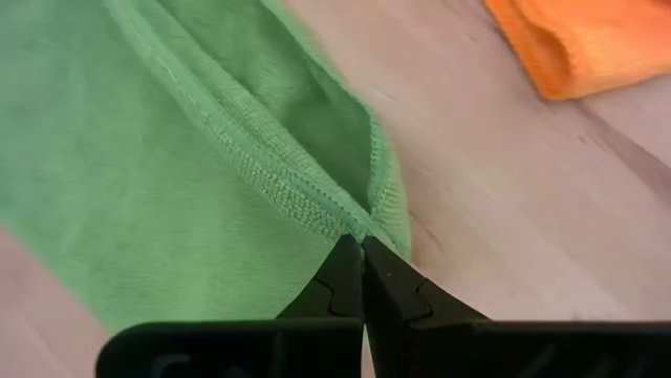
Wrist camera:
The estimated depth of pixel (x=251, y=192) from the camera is 166 millimeters.
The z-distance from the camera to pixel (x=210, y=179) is 172 millimeters.
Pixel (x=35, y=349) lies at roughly 203 millimeters from the camera.
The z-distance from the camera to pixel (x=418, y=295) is 68 millimeters.
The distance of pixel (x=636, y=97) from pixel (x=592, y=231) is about 54 millimeters.
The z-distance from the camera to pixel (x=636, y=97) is 130 millimeters.
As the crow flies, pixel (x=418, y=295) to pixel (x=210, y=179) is 134 millimeters.
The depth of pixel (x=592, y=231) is 134 millimeters.
